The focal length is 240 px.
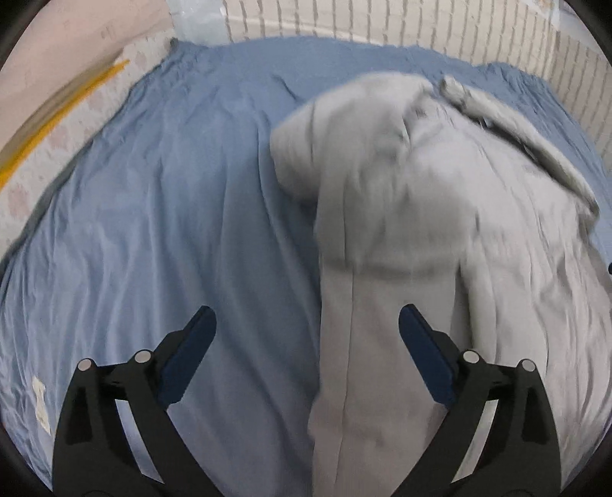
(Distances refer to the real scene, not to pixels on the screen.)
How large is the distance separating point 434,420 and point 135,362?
179 millimetres

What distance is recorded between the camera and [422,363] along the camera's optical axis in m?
0.078

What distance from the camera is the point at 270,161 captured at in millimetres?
343

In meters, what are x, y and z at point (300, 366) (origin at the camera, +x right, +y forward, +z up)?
(-0.005, 0.204, -0.111)

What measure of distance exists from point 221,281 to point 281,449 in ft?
0.627

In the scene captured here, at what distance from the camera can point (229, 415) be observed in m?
0.181

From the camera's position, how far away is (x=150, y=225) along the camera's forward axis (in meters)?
0.293

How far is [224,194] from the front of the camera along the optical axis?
32.1 cm

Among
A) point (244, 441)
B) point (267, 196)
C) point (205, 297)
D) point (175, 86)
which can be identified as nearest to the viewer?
point (244, 441)

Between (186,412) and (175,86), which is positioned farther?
(175,86)

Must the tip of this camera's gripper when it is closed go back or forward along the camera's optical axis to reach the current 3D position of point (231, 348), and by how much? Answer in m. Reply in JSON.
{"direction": "forward", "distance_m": 0.085}

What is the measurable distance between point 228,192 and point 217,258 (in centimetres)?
11.0

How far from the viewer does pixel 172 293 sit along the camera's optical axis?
0.802ft

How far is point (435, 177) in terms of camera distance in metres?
0.158

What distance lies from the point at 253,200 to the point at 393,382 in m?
0.271

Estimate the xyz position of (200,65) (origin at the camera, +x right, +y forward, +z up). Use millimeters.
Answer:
(-443, 698, 774)

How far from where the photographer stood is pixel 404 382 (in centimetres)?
12.5

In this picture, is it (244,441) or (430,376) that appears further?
(244,441)

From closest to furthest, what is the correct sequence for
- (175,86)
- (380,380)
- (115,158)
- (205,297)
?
(380,380) < (205,297) < (115,158) < (175,86)

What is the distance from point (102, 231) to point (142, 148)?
23.1 centimetres

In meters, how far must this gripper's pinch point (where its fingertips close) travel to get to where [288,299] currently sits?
0.111

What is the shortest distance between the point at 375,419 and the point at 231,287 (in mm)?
194

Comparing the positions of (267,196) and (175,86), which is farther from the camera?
(175,86)

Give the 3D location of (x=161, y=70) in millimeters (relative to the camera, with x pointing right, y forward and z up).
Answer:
(-634, 671, 792)

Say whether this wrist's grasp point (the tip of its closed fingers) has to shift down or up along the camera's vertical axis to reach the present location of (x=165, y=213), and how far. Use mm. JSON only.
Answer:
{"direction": "up", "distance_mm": 88}

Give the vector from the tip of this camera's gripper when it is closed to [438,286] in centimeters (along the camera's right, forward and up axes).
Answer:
(9.3, 1.5, 0.8)

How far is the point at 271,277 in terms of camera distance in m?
0.252
